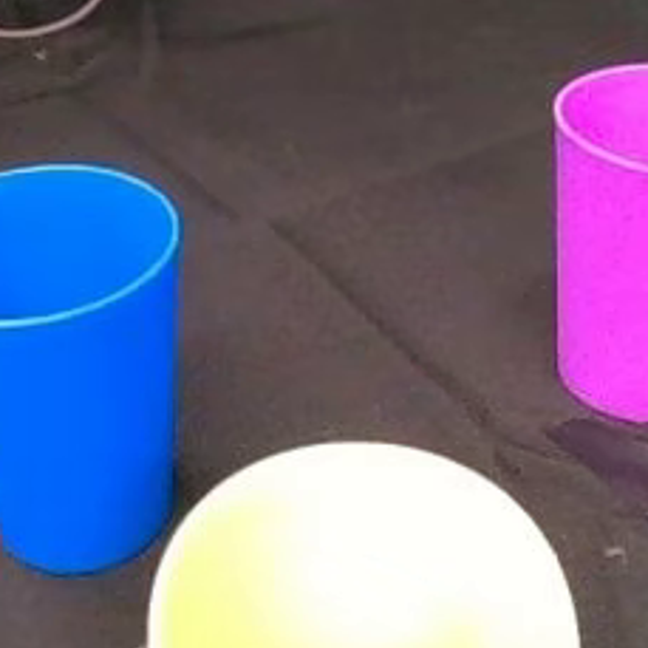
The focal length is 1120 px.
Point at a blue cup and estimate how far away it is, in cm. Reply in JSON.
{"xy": [32, 278], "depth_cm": 27.3}
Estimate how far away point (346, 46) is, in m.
0.522
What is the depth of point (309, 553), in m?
0.169
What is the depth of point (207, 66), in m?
0.508
